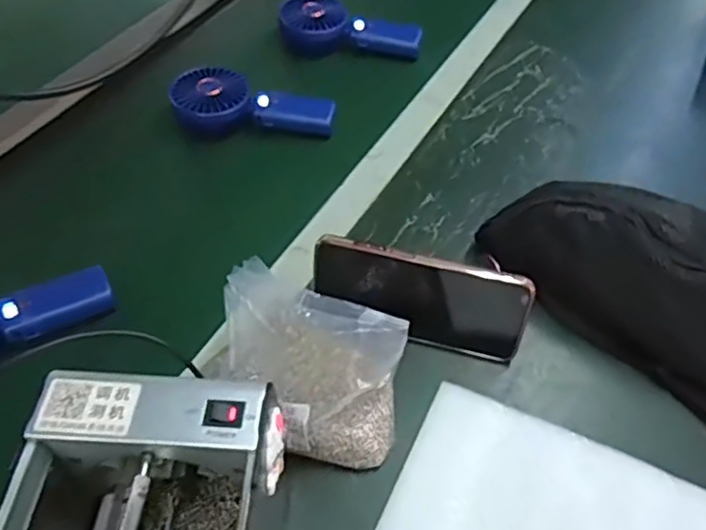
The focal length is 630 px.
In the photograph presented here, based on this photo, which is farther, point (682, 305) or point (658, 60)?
point (658, 60)

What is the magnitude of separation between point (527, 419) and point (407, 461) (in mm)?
94

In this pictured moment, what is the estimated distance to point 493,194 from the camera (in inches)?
24.66

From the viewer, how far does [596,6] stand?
841mm

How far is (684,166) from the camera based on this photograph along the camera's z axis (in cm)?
66.7

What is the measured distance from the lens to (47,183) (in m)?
0.854

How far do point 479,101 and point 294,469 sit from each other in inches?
18.24

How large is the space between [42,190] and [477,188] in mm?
587

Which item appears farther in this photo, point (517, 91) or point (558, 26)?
point (558, 26)

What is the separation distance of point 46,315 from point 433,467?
33.9 centimetres

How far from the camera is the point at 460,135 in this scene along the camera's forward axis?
26.63 inches

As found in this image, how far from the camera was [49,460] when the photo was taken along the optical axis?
1.114 feet

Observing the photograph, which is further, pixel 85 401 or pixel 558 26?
pixel 558 26

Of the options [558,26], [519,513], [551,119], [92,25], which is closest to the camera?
[519,513]

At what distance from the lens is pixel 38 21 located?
3.221 feet

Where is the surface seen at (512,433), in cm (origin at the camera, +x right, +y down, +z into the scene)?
(11.4, 12.1, 45.1)

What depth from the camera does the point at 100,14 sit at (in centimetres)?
106.7

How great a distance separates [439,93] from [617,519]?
485 mm

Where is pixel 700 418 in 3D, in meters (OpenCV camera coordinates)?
(0.267, 0.117, 0.480)

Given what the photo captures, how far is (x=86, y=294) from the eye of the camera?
0.542 metres

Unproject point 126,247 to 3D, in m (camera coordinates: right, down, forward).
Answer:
(-0.340, -0.026, 0.944)

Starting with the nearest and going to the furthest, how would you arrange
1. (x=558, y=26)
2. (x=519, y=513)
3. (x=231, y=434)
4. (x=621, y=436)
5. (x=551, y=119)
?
(x=231, y=434), (x=519, y=513), (x=621, y=436), (x=551, y=119), (x=558, y=26)

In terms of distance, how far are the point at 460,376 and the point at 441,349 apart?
0.029 m
